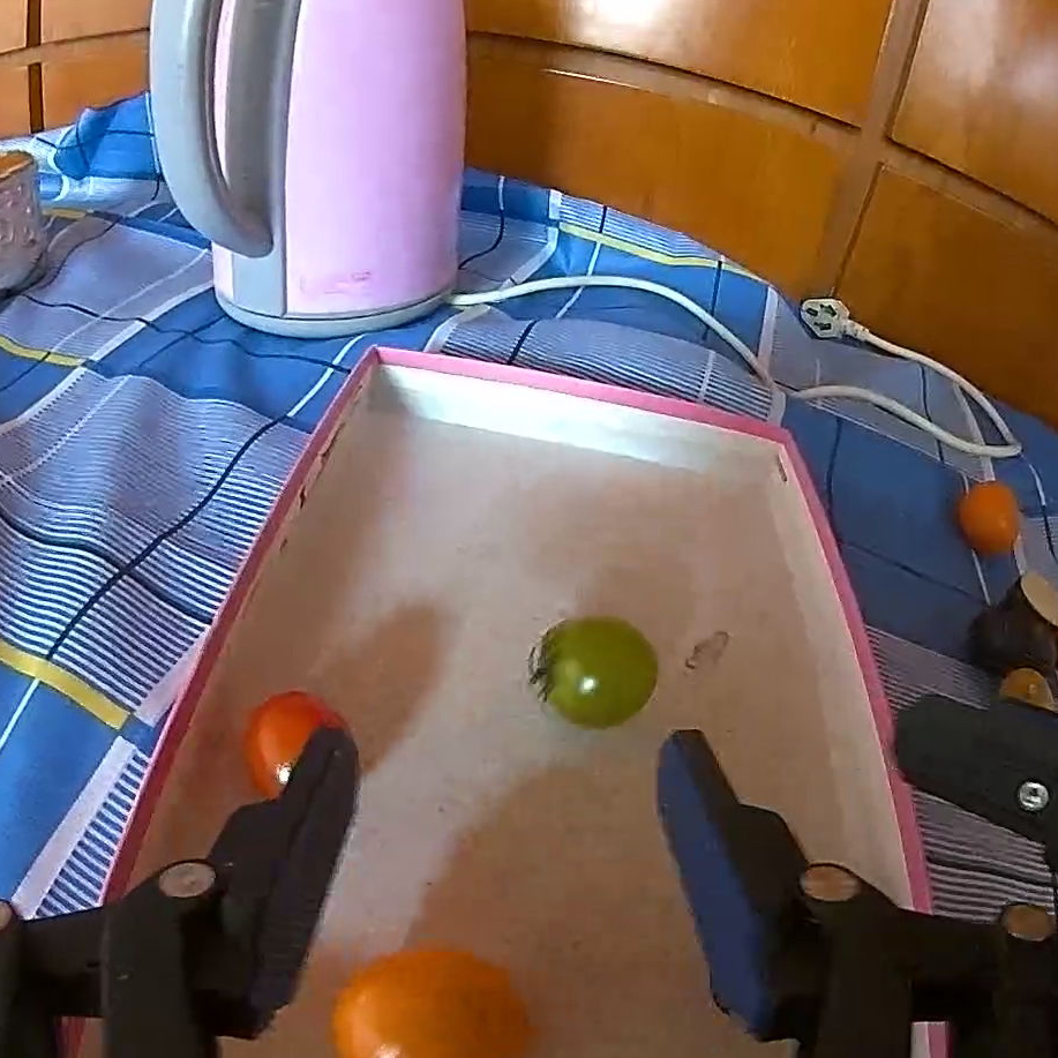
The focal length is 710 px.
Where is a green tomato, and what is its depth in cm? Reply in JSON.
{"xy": [590, 666], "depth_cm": 18.0}
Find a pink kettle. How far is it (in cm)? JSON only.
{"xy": [308, 9], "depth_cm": 23.0}
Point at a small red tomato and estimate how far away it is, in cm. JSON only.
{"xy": [289, 718], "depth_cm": 15.7}
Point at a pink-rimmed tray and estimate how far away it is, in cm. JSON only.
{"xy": [455, 509], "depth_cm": 25.8}
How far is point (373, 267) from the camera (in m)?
0.327
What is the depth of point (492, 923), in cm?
15.2
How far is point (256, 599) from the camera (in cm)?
18.8
